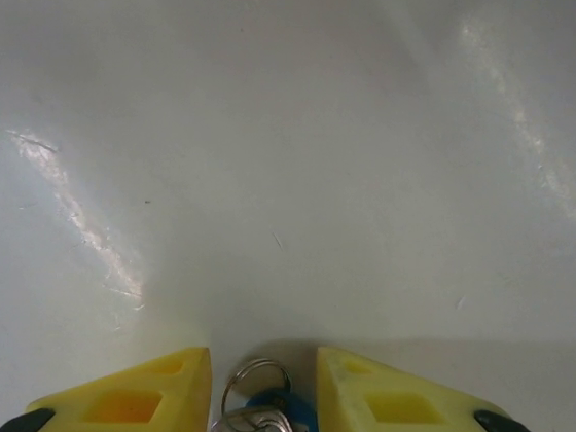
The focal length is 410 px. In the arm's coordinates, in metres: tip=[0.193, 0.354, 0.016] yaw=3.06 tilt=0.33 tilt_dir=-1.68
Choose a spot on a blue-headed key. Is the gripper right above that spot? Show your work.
Blue-headed key: at (293, 417)
Going straight down, the gripper lands at: (263, 363)
Error right in the image ~ 0.007 m
Error up in the image ~ -0.013 m
Image right, in the arm's axes = (cos(yaw), sin(yaw)) = (cos(3.06), sin(3.06)) = (-0.997, 0.082)
Image up, in the arm's axes = (-sin(yaw), cos(yaw)) = (-0.082, -0.997)
Move = error right * image right + error up * image up = 0.007 * (-0.997, 0.082) + (-0.013) * (-0.082, -0.997) = (-0.006, 0.014) m
Goal = tip + move = (0.193, 0.354) + (-0.006, 0.014) = (0.187, 0.368) m
Length of the move = sqrt((-0.006)**2 + 0.014**2) = 0.015 m
Lined up (within 0.02 m)? 0.015 < 0.02, so yes
